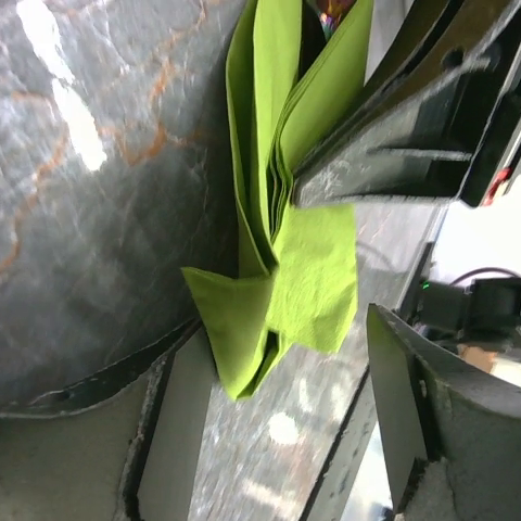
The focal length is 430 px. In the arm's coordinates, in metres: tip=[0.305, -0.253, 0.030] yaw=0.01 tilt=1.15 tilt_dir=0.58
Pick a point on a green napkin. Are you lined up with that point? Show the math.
Green napkin: pixel (292, 295)
Going straight down, the gripper lands at: (227, 299)
Error right in the image ≈ 0.038 m
Error up in the image ≈ -0.013 m
Image right, in the arm's axes = (cos(yaw), sin(yaw)) = (cos(0.01), sin(0.01)) = (1.000, 0.010)
Image up, in the arm's axes = (-sin(yaw), cos(yaw)) = (-0.010, 1.000)
Move = error right × image right + error up × image up = 0.038 × (1.000, 0.010) + (-0.013) × (-0.010, 1.000) = (0.038, -0.013) m
Target = tip + move = (0.305, -0.253) + (0.038, -0.013) = (0.343, -0.266) m
Distance to move = √(0.038² + (-0.013)²) = 0.040 m
Lined up (within 0.02 m)? 0.040 ≥ 0.02, so no
